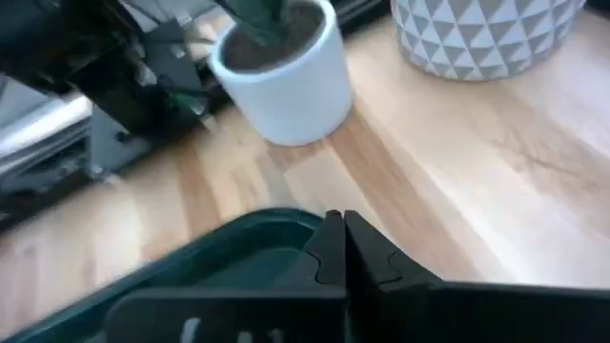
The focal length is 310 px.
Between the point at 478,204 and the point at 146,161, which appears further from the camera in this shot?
the point at 146,161

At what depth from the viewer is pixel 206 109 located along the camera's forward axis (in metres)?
0.284

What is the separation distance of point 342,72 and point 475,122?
98 millimetres

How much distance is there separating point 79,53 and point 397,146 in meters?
0.234

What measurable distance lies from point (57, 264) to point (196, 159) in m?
0.140

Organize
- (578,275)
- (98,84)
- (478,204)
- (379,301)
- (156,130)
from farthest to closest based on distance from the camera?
(156,130), (98,84), (478,204), (578,275), (379,301)

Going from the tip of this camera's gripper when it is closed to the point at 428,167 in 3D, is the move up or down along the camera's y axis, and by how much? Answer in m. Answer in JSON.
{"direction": "up", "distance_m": 0.023}

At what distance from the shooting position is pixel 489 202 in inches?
7.04

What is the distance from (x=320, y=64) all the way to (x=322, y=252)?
162 millimetres

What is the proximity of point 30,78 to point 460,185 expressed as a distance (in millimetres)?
290

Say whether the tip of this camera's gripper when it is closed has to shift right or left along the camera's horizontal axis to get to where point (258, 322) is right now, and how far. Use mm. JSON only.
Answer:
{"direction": "left", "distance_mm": 16}

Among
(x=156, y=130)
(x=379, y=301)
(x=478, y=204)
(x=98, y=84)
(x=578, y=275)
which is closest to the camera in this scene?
(x=379, y=301)

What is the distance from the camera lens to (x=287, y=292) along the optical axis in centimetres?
3.5

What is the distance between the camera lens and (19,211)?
0.289 meters

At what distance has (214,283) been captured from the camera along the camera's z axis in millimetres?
192

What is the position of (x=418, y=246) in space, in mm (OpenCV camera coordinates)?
(63, 42, 178)

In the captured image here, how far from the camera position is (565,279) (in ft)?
0.491

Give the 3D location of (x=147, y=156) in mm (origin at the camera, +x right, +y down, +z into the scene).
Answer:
(-149, -15, 281)

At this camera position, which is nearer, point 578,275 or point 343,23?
point 578,275

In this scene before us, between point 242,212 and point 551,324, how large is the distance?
0.205m

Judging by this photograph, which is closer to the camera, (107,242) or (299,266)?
(299,266)

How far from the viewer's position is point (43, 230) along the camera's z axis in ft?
0.909

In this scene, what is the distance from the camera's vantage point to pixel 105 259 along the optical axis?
238mm

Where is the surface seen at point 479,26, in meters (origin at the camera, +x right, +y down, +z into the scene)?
(0.110, -0.095, 0.197)

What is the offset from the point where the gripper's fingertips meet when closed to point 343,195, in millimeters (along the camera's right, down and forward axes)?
(13, -3, 100)

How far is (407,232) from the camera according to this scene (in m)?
0.184

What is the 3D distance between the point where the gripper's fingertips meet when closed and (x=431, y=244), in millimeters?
92
